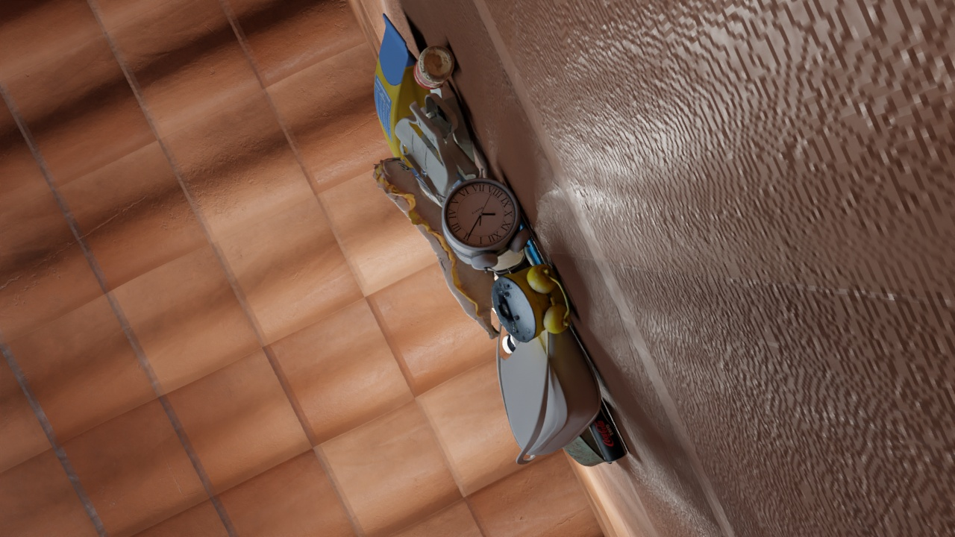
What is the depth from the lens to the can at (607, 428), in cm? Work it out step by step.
Edges: (602, 401), (626, 455)
Real size across the line of sight: about 7.7 cm
Size in the image = sqrt((626 - 602)^2 + (455 - 401)^2) = 59 px
Focal length: about 680 px
Distance = focal length * real size / size in the image = 680 * 7.7 / 59 = 88.7 cm
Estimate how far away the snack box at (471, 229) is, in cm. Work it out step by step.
Edges: (476, 178), (476, 270)
Real size across the line of sight: about 16.9 cm
Size in the image = 270 - 178 = 92 px
Distance = focal length * real size / size in the image = 680 * 16.9 / 92 = 124.9 cm
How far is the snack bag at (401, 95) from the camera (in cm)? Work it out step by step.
Edges: (383, 15), (401, 158)
Real size across the line of sight: about 22.1 cm
Size in the image = sqrt((401 - 383)^2 + (158 - 15)^2) = 144 px
Distance = focal length * real size / size in the image = 680 * 22.1 / 144 = 104.4 cm
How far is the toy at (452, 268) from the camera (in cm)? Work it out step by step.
Edges: (380, 161), (499, 334)
Real size across the line of sight: about 29.3 cm
Size in the image = sqrt((499 - 380)^2 + (334 - 161)^2) = 210 px
Distance = focal length * real size / size in the image = 680 * 29.3 / 210 = 94.9 cm
